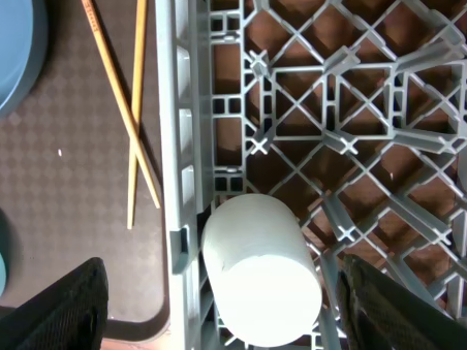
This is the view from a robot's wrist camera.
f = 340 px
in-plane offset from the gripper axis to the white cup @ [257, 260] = right 2.2 centimetres, then down 5.1 centimetres
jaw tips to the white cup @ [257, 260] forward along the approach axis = 7.0 centimetres
